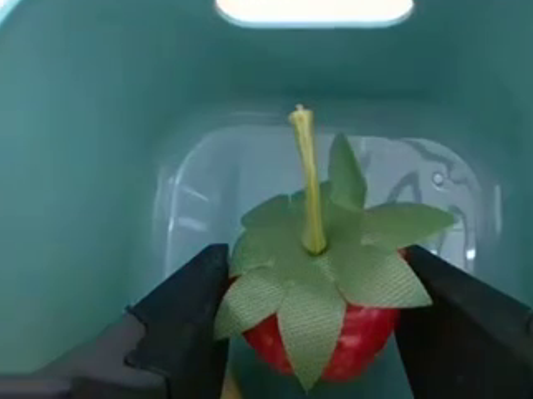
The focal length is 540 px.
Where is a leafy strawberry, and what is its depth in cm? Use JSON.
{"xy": [323, 287], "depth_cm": 8.5}
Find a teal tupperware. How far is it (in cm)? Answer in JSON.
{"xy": [507, 98], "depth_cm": 10.7}
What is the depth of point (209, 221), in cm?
13.4
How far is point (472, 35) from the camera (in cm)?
9.7
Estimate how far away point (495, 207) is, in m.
0.120
